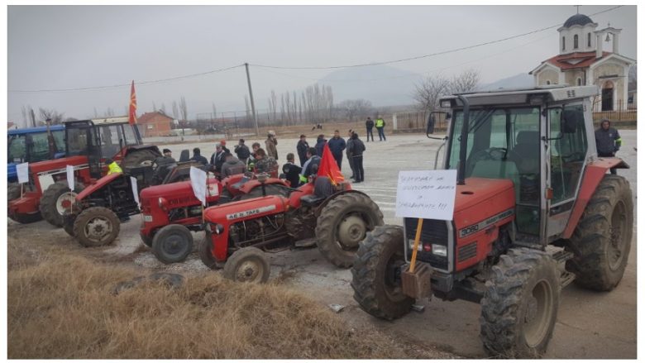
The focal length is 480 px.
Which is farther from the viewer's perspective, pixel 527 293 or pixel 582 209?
pixel 582 209

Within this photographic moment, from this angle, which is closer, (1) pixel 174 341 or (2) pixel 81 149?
(1) pixel 174 341

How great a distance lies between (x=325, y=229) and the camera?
6.33 metres

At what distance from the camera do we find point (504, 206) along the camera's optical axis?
14.6 feet

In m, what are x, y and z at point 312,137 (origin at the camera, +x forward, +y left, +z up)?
(38.34, 0.76, 3.52)

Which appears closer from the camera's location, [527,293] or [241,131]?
[527,293]

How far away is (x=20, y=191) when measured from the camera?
11250 millimetres

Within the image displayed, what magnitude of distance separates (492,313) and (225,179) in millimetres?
5653

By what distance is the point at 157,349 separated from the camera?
3.72m

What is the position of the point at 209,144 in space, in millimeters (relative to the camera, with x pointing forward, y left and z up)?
(38469, 9096, 2999)

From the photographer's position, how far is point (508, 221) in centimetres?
457

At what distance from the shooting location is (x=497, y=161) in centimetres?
472

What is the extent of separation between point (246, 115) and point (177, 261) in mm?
49213

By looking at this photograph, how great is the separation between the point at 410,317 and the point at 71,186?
7.23 metres

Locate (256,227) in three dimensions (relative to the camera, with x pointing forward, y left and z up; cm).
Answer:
(666, 92, -65)

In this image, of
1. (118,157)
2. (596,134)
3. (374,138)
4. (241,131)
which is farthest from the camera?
(241,131)

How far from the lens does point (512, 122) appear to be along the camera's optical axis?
15.3 feet

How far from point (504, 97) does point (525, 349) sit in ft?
7.40

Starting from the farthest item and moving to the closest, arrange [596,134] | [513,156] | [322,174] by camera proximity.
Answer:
[596,134] > [322,174] > [513,156]

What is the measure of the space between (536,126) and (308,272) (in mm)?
3543

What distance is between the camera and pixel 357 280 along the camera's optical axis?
4.59 m

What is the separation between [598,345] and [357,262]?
2.21 meters

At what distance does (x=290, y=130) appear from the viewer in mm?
51250
